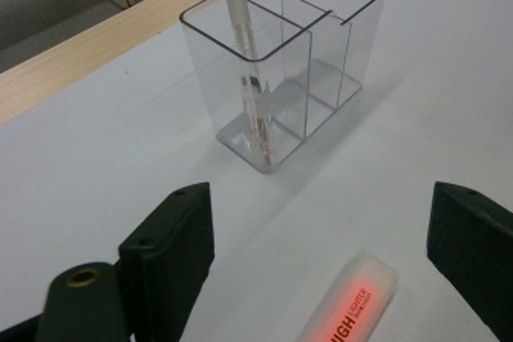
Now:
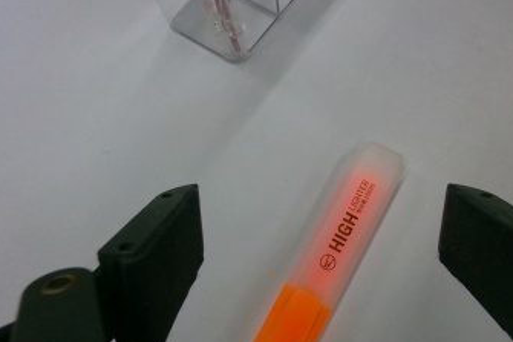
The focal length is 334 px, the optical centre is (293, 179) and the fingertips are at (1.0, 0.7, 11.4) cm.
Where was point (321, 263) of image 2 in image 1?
out of view
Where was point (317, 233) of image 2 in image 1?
[319, 331]
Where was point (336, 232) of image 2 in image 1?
[335, 333]
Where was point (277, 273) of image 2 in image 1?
out of view
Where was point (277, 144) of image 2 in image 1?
[292, 246]
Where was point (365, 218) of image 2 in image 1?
[361, 322]
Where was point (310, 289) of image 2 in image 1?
out of view
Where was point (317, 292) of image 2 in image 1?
out of view
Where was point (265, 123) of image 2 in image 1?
[284, 227]
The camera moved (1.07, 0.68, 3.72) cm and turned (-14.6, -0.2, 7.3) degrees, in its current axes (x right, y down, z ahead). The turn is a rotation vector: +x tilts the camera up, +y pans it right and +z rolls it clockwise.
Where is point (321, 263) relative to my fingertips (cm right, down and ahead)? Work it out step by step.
In image 1: out of view, so can't triangulate
Depth ≈ 15.1 cm
Right of the camera = (x - centre x) · depth / focal length = (321 - 293) · 15.1 / 334 = 1.3 cm
Down from the camera = (y - centre y) · depth / focal length = (263 - 179) · 15.1 / 334 = 3.8 cm
Offset = (right, down, depth) - fingertips = (1.3, 3.8, 15.1) - (1.0, 0.7, 11.4) = (0.3, 3.1, 3.7) cm
Would the fingertips close on that exact spot? no
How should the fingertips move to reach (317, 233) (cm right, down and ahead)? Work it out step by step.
In image 1: (319, 331)
Lens distortion: small
Corrected for the turn = (319, 331) rotated by (14.6, 0.2, -7.3) degrees = (331, 233)
Parallax in x = 331 - 317 = 14 px
Pixels from centre = 331 - 293 = 38 px
Depth = (focal length · move right - pixels from centre · move ahead) / parallax = (334 · 1.07 - 38 · 3.72) / 14 = (357.38 - 141.36) / 14 = 216.02 / 14 = 15.4 cm
Right of the camera = (x - centre x) · depth / focal length = (317 - 293) · 15.4 / 334 = 1.1 cm
Down from the camera = (y - centre y) · depth / focal length = (233 - 179) · 15.4 / 334 = 2.5 cm
Offset = (right, down, depth) - fingertips = (1.1, 2.5, 15.4) - (1.0, 0.7, 11.4) = (0.1, 1.8, 4.0) cm
Would the fingertips close on that exact spot? no
